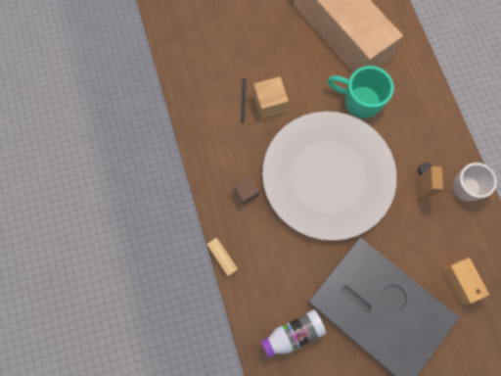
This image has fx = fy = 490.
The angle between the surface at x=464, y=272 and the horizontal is 0°.
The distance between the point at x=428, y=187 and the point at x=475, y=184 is 12.9 cm.
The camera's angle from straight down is 15°.
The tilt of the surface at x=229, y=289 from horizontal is 0°.
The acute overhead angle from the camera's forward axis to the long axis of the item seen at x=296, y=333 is 65°.
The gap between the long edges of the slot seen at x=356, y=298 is 1.6 cm.
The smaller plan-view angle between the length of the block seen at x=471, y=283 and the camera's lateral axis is 67°.
